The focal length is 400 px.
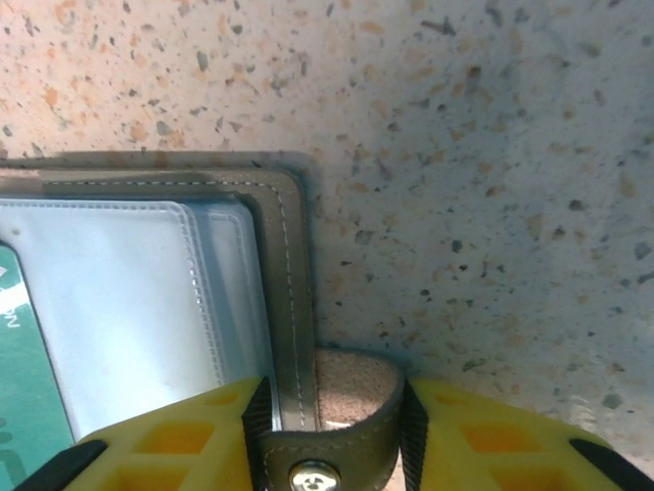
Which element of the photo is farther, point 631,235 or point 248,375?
point 248,375

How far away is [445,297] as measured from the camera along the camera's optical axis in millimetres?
81

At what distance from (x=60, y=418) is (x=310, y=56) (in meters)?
0.111

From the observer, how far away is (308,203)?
0.080 meters

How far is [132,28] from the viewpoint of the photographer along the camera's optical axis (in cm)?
7.4

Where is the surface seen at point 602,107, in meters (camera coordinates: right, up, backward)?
(0.043, 0.022, -0.063)

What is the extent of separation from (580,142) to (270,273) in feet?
0.204

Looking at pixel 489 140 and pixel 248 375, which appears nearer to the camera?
pixel 489 140

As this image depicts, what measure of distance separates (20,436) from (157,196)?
0.084 m

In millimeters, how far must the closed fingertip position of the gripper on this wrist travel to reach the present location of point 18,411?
84

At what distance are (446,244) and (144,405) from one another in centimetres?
8.3

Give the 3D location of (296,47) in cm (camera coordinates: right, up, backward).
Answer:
(-0.5, 3.5, -6.9)

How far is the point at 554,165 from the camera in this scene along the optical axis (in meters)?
0.067

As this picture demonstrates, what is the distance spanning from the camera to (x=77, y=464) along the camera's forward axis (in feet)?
0.190

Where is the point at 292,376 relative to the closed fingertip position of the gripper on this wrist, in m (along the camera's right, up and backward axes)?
(-0.010, 0.005, -0.001)

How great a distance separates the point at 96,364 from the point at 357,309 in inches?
2.57

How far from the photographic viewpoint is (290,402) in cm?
9.6

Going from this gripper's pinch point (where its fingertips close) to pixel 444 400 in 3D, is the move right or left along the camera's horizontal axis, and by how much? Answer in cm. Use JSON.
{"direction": "right", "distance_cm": 2.1}

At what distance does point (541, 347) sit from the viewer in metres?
0.081

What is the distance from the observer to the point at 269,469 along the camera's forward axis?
72mm

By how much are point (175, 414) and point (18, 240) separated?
0.054m

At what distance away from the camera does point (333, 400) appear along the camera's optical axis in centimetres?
9.4

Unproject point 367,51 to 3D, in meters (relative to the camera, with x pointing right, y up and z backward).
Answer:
(0.007, 0.033, -0.067)

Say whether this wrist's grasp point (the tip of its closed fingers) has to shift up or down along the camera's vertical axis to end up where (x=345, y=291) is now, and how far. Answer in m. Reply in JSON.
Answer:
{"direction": "up", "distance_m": 0.026}
